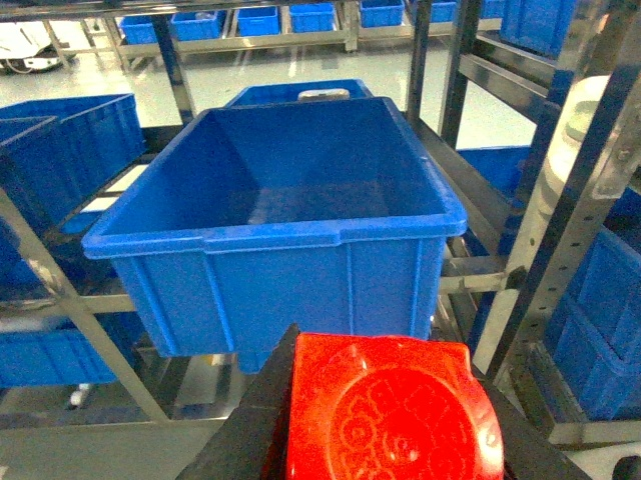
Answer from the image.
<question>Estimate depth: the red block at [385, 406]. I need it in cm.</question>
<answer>6.4 centimeters</answer>
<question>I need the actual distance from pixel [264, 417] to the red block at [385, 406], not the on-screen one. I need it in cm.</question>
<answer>2.0 centimeters</answer>
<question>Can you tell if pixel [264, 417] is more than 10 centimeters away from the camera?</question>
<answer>no</answer>
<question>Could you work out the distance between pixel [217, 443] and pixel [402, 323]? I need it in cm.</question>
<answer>38.2 centimeters</answer>
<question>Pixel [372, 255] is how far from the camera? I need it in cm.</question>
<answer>37.1 centimeters</answer>
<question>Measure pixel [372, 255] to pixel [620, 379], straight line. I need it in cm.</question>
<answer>54.7 centimeters</answer>
